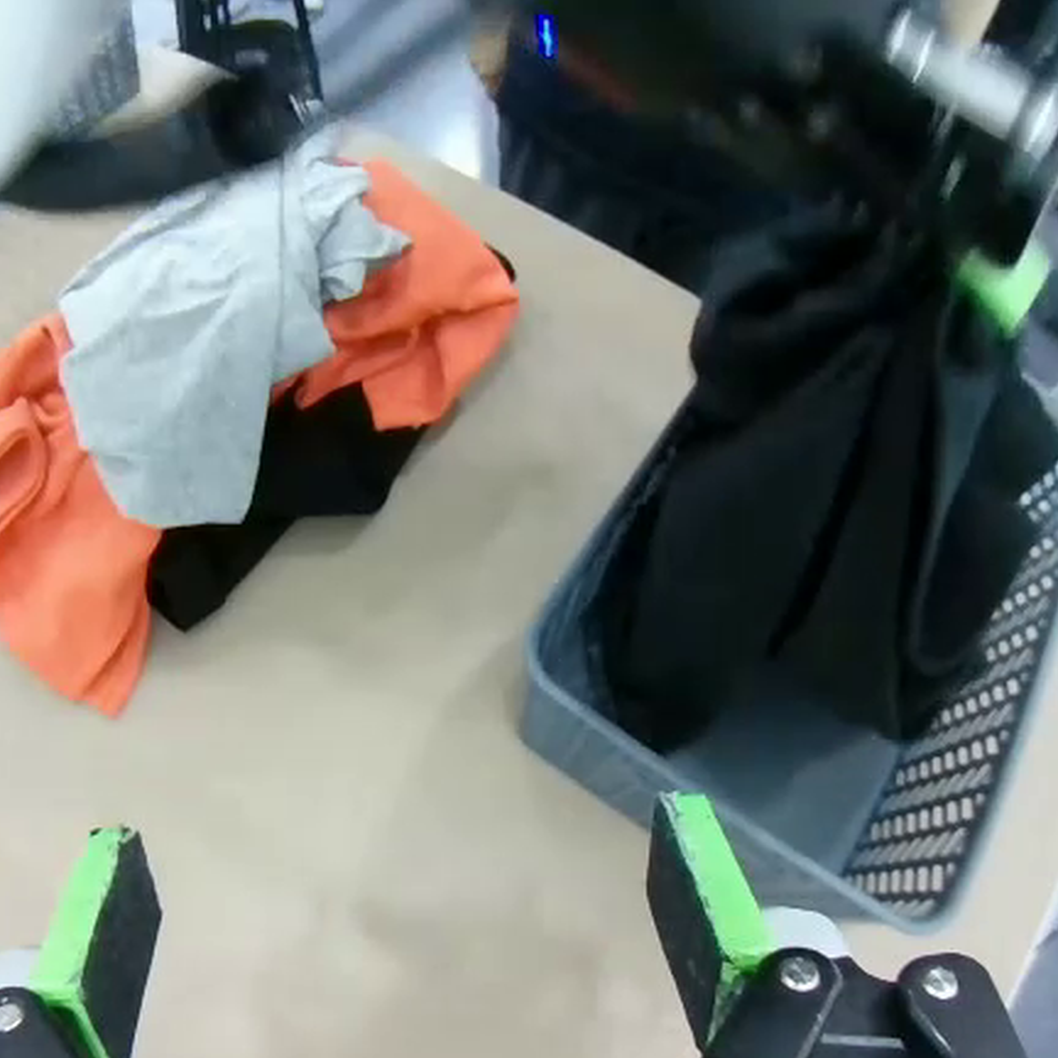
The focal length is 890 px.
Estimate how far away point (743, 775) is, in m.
0.461
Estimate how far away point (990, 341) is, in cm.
21.0
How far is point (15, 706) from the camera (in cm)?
45.9
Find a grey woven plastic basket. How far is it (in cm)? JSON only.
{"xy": [846, 821], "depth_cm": 45.2}
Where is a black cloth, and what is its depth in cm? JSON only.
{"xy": [814, 348], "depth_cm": 24.2}
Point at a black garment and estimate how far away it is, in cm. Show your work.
Pixel: (329, 466)
Edges: (180, 628), (369, 409)
Span in the image = √((369 − 180)² + (628 − 409)²) = 289 px
Real span ≈ 16.1 cm
Distance from the camera = focal length × real span ÷ span in the image = 890 × 16.1 ÷ 289 = 49.6 cm
